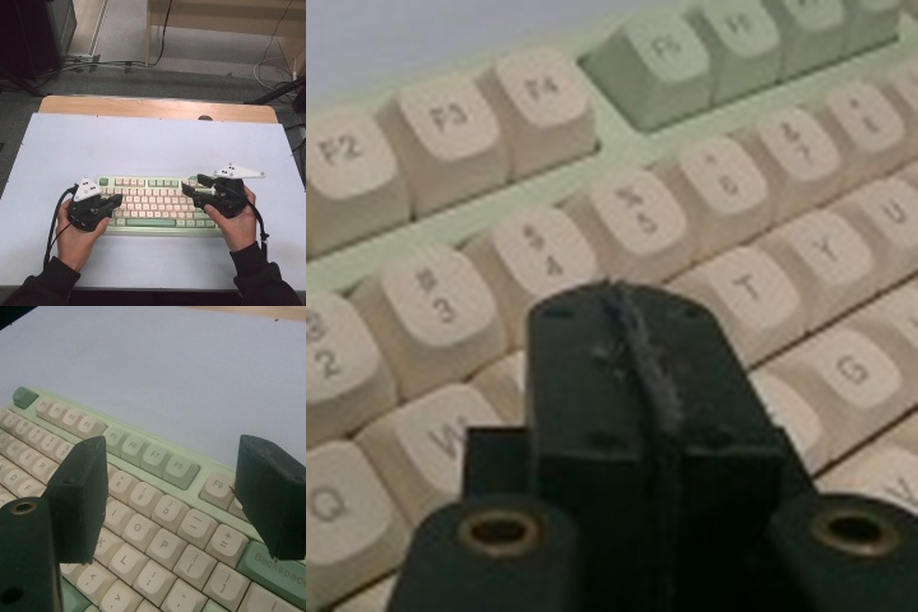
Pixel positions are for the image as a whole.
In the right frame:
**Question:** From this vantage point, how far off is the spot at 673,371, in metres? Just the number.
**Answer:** 0.090

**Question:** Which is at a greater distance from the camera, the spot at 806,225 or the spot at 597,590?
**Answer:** spot at 806,225

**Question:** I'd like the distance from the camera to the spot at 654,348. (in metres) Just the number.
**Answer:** 0.094

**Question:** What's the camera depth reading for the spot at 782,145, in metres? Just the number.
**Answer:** 0.182

